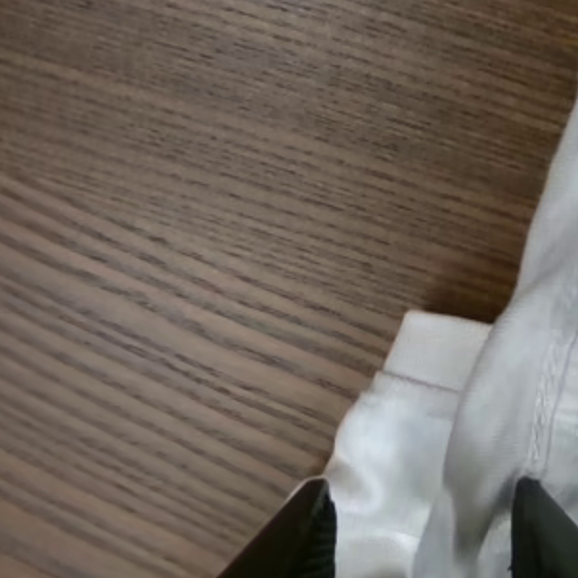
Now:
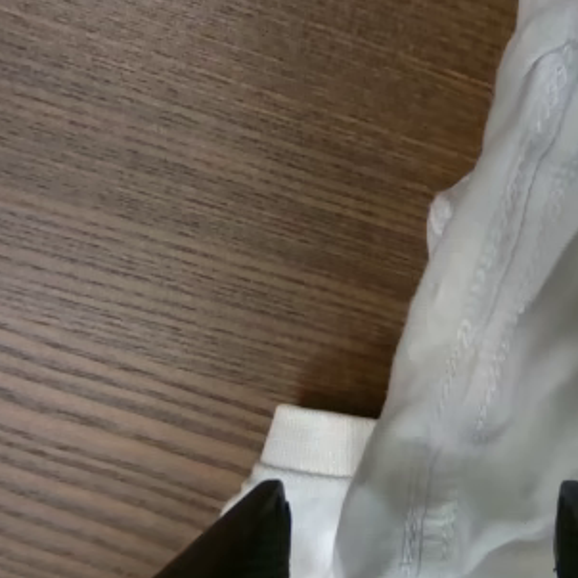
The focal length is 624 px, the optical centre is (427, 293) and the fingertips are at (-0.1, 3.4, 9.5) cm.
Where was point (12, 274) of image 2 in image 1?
[207, 202]
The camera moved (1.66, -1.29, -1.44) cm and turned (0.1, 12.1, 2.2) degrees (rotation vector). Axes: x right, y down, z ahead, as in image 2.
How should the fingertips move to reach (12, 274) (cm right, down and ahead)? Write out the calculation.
Match in image 1: (207, 202)
Lens distortion: small
Corrected for the turn = (207, 202) rotated by (-0.1, -12.1, -2.2) degrees = (41, 206)
Shift in y = 206 − 274 = -68 px
Pixels from centre = 206 − 293 = -87 px
Depth = (focal length × move down − pixels from centre × move ahead) / shift = (624 × (-1.29) − (-87) × (-1.44)) / (-68) = (-804.96 − 125.28) / (-68) = -930.24 / (-68) = 13.7 cm
Right of the camera = (x − centre x) × depth / focal length = (12 − 427) × 13.7 / 624 = -9.1 cm
Down from the camera = (y − centre y) × depth / focal length = (274 − 293) × 13.7 / 624 = -0.4 cm
From the fingertips = (right, down, depth) − fingertips = (-9.1, -0.4, 13.7) − (-0.1, 3.4, 9.5) = (-9.0, -3.8, 4.2) cm
Between the fingers? no
